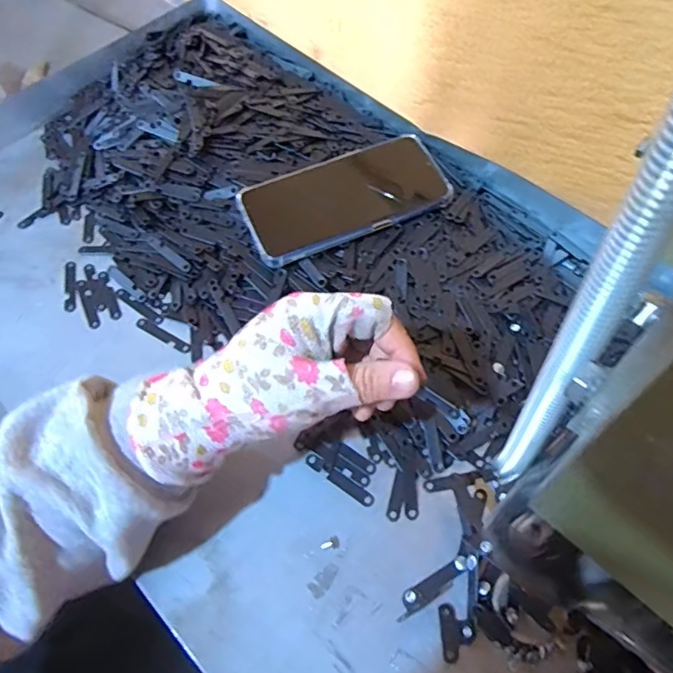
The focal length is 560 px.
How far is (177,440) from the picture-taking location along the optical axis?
0.285 meters

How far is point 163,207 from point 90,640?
1.211 ft

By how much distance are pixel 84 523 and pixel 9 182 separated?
38.6 cm

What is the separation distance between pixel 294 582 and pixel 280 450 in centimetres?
8.2

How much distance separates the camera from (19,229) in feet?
1.637

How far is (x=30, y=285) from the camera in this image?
46.6 centimetres

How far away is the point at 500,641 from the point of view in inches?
12.42

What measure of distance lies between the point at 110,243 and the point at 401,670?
1.281ft

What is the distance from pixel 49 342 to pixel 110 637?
257 millimetres

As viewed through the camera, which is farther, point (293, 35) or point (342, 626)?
point (293, 35)

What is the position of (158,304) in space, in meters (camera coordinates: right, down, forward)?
(-0.142, -0.025, 0.445)

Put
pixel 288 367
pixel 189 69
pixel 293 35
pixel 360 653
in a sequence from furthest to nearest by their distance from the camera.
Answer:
1. pixel 293 35
2. pixel 189 69
3. pixel 360 653
4. pixel 288 367

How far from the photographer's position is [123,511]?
0.914ft

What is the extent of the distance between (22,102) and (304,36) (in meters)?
1.514

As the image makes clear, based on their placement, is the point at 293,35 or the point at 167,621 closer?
the point at 167,621

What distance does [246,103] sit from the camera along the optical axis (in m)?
0.516

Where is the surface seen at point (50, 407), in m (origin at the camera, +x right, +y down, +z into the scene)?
(-0.156, 0.039, 0.307)

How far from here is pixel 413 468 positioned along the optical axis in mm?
370

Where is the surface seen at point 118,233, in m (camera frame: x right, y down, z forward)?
(-0.189, -0.089, 0.484)

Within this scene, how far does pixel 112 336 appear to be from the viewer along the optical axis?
437mm

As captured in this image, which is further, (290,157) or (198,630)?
(290,157)

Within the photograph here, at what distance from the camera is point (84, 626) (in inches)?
18.41

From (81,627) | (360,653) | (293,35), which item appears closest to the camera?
(360,653)
